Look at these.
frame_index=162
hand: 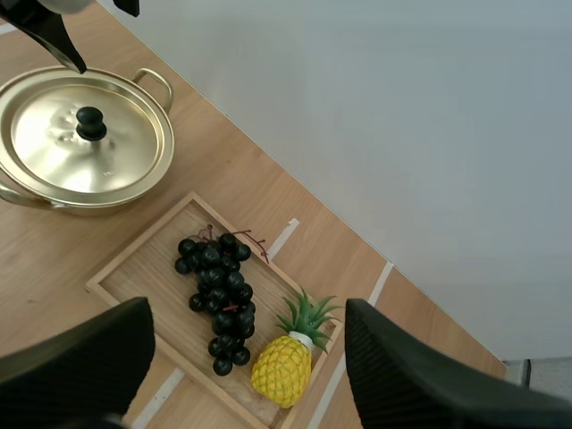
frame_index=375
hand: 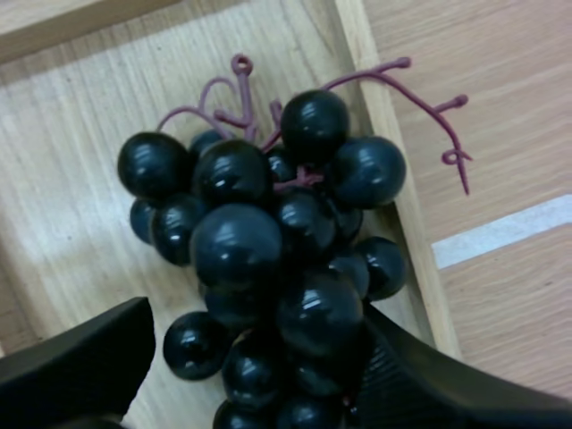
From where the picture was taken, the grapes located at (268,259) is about 8 centimetres away.
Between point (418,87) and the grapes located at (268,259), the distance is 10 centimetres.
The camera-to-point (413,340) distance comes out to 8 centimetres.
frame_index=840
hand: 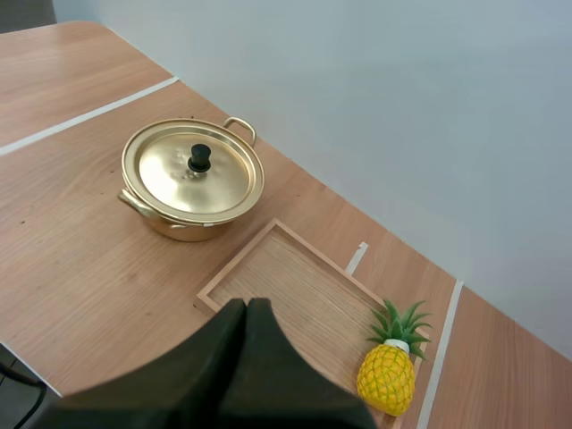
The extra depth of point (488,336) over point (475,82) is 12 centimetres.
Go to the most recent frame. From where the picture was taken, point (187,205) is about 39 centimetres away.
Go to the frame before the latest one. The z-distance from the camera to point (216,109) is 12 centimetres.
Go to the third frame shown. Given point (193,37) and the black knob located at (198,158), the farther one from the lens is point (193,37).
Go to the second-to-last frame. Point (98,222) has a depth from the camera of 13 centimetres.
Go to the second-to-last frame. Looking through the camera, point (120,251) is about 13 centimetres away.
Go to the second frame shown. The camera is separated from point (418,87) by 13 centimetres.
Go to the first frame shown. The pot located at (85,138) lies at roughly 35 centimetres from the camera.
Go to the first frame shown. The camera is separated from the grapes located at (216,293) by 36 centimetres.
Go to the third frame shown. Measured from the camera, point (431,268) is 56 centimetres away.
